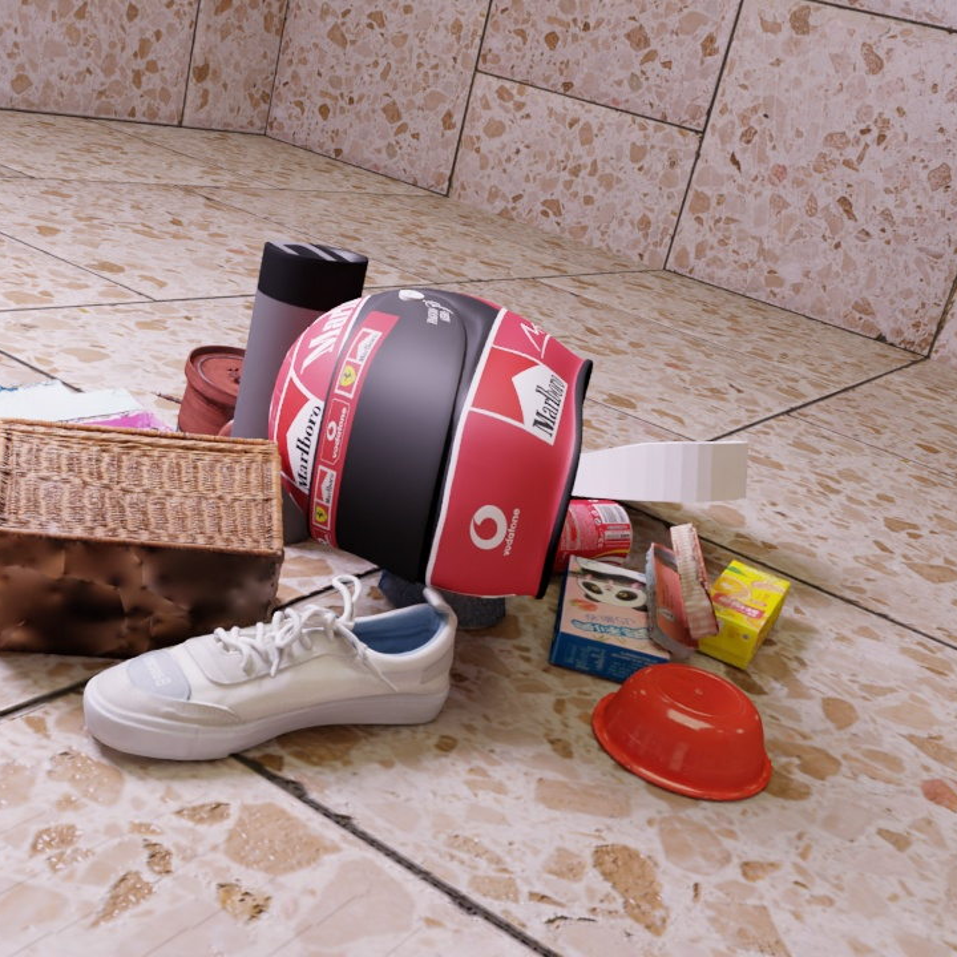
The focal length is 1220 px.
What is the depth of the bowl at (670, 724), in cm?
85.1
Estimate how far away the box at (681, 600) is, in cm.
99.5
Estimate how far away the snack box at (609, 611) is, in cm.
98.7
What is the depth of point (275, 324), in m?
0.95
